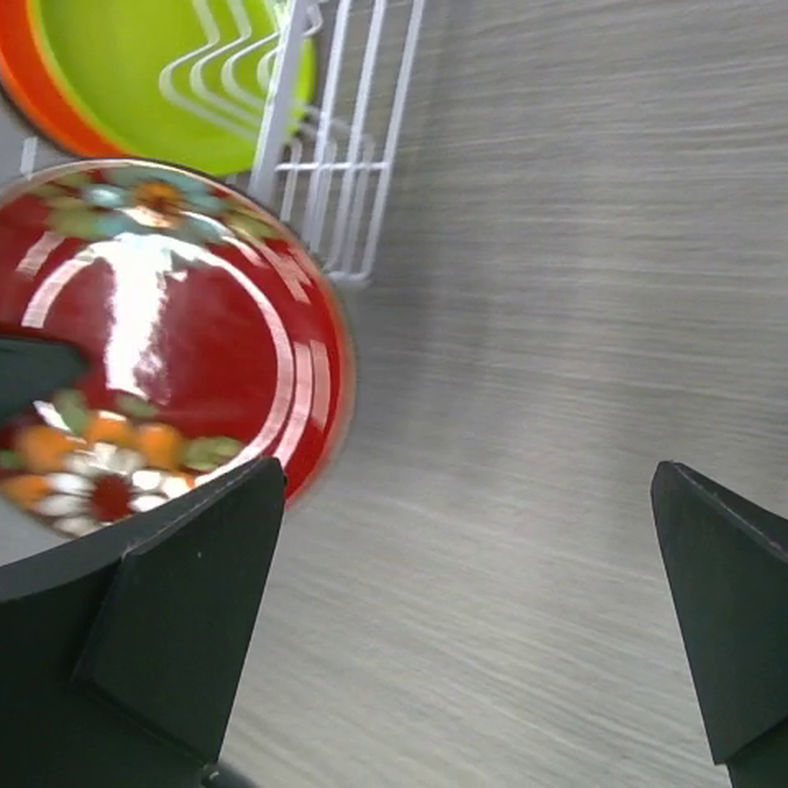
[request] Should the end effector go left or right so it's aligned with the lime green plate at (x=107, y=50)?
[reply] Left.
[request] In which direction and by how much should the end effector translate sideways to align with the dark-red floral round plate at (x=202, y=311), in cm?
[reply] Left by 10.7 cm.
[request] Looking down from my wrist, is the orange plate at (x=5, y=32) off to my left? Reply YES or NO.
[reply] YES.
[request] how far do the fingers have to go forward to get to the lime green plate at (x=107, y=50)
In cm, please.
[reply] 27.5 cm.
[request] From the fingertips, how far forward (along the gripper axis) is the orange plate at (x=5, y=32), in cm?
[reply] 28.6 cm.
